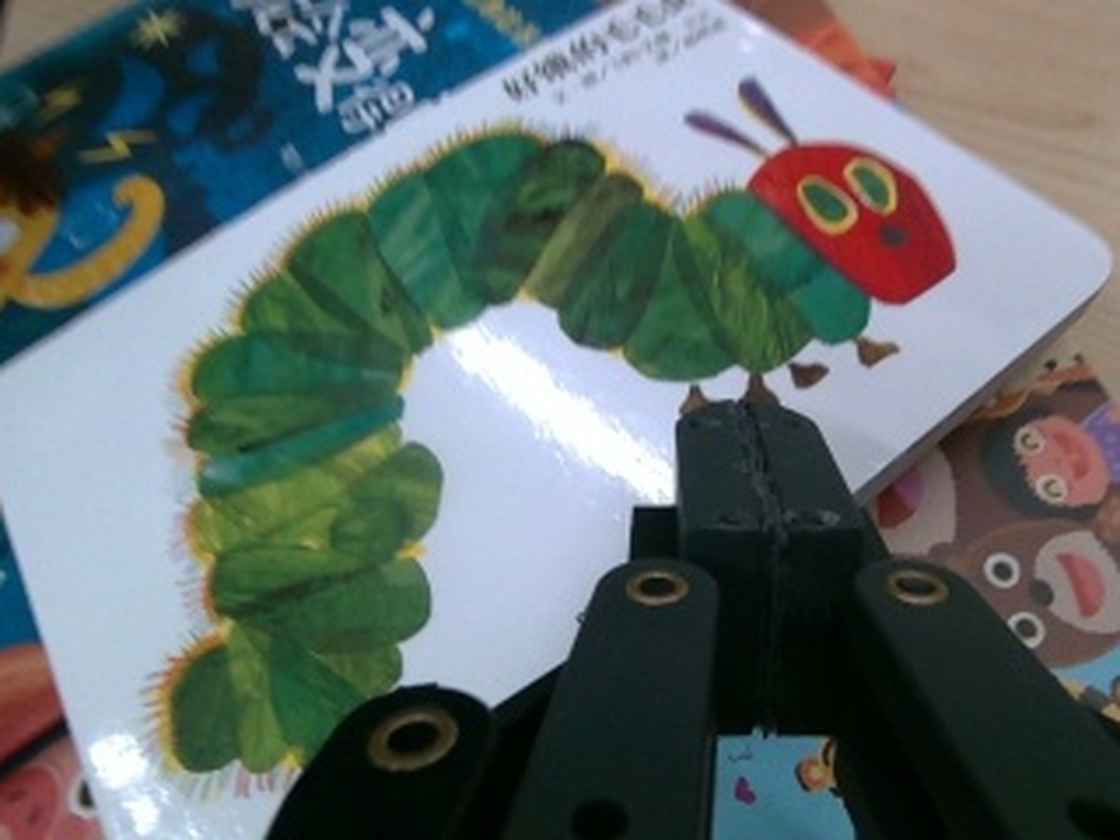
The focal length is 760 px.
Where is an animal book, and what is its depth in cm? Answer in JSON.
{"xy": [330, 446], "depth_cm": 12.9}
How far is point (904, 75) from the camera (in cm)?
21.4
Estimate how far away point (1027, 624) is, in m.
0.121
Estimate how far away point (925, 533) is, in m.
0.131
